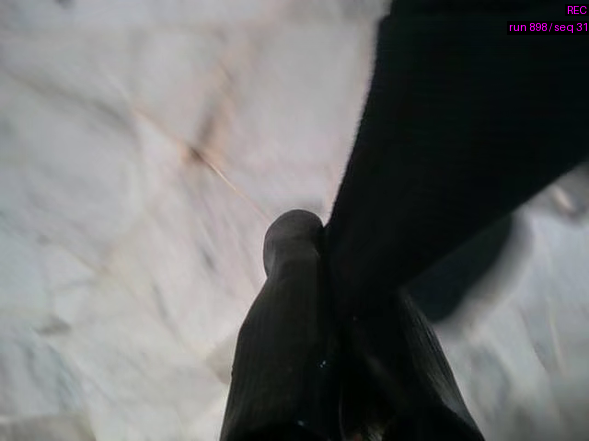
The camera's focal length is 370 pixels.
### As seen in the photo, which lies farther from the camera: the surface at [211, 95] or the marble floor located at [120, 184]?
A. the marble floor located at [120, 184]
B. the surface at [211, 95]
A

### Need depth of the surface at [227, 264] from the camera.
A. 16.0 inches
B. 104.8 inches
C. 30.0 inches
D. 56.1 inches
C

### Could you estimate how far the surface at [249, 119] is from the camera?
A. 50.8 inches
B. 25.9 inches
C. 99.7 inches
B

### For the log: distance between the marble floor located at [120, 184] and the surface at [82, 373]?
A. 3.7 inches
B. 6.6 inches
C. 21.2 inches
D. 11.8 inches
C

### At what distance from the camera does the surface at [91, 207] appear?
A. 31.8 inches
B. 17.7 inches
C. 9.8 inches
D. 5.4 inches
A

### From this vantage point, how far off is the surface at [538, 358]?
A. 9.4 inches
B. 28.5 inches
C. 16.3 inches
B

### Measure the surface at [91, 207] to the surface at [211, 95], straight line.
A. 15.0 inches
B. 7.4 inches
A

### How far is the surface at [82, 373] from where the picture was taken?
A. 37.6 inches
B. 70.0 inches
A

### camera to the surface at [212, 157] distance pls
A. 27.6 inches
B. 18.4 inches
A

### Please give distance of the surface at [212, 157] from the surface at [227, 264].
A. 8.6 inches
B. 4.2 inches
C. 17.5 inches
A

